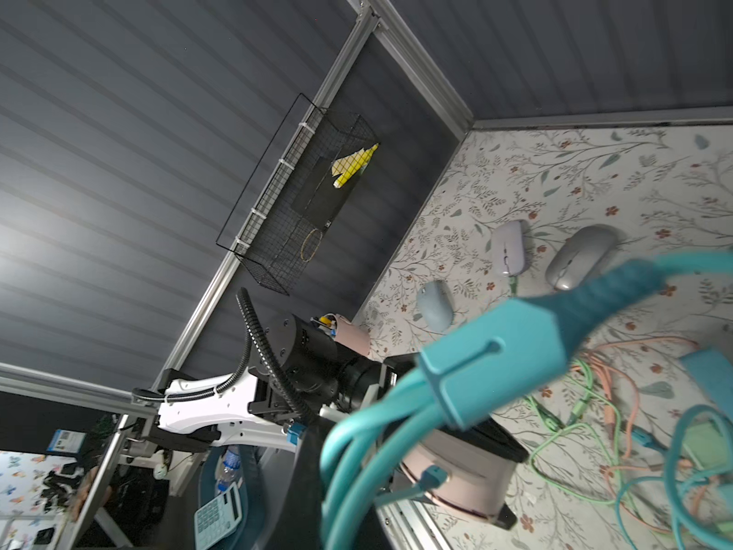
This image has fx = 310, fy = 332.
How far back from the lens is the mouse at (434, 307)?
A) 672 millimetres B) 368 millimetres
A
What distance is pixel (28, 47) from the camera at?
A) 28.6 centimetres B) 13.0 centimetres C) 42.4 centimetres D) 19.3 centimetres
C
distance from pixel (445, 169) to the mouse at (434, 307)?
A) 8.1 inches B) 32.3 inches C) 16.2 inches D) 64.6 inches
C
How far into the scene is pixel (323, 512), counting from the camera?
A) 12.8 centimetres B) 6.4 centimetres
B
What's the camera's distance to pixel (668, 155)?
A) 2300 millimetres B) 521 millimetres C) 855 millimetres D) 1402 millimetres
B
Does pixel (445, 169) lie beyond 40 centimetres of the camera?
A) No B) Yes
B
